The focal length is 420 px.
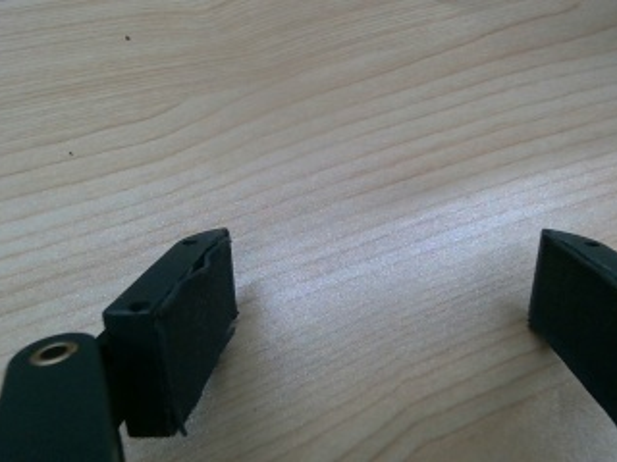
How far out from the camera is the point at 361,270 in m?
0.110

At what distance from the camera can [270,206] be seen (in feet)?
0.399

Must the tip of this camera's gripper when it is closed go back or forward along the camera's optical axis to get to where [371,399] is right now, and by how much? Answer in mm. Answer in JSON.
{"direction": "back", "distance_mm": 18}

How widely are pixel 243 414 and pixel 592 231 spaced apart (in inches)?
4.07

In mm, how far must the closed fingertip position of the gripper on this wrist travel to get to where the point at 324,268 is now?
14

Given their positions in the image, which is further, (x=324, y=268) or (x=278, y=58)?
(x=278, y=58)

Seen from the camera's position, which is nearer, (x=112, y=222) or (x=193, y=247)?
(x=193, y=247)

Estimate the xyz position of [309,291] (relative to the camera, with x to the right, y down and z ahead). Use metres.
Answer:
(0.000, 0.016, 0.108)

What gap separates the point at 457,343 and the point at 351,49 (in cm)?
11.0

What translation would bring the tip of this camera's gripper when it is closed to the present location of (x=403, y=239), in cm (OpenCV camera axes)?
(0.8, -0.5, 0.1)

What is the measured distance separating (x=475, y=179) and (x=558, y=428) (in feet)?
0.223

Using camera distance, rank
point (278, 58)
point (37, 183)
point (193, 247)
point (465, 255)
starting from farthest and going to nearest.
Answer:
1. point (278, 58)
2. point (37, 183)
3. point (465, 255)
4. point (193, 247)

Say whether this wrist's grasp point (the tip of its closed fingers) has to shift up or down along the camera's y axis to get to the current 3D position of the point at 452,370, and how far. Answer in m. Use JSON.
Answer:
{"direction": "down", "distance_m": 0.025}

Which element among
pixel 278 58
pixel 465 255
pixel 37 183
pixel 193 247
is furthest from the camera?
pixel 278 58

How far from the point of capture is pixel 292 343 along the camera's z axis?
10.2 cm

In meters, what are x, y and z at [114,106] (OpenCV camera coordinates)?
(-0.064, -0.042, 0.145)

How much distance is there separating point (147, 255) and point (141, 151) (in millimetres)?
37

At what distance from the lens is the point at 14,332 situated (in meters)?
0.109

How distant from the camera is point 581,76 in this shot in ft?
0.455

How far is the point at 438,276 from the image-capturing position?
0.108m

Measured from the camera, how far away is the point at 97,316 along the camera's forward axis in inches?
4.30

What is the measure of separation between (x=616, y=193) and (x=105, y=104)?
0.164 meters

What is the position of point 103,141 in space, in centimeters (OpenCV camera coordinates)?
(-6.5, -2.8, 13.8)

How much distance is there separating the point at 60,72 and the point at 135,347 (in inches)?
5.19

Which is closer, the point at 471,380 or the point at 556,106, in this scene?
the point at 471,380

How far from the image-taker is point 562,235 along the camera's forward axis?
80 millimetres

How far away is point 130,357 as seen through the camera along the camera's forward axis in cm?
6.6
